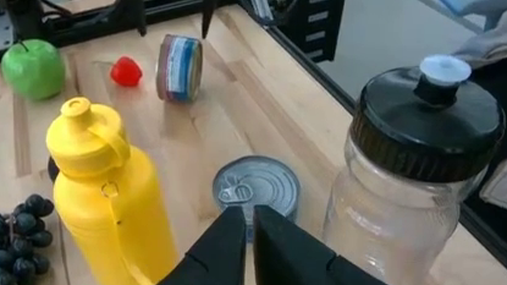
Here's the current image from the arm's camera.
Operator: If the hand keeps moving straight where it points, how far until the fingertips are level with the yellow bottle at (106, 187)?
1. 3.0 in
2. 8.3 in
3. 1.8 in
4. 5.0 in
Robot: 4.
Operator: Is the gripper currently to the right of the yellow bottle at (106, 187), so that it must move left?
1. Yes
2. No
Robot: 1.
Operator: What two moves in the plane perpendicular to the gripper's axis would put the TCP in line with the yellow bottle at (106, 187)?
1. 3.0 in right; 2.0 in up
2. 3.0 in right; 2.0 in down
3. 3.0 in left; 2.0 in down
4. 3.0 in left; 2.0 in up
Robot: 3.
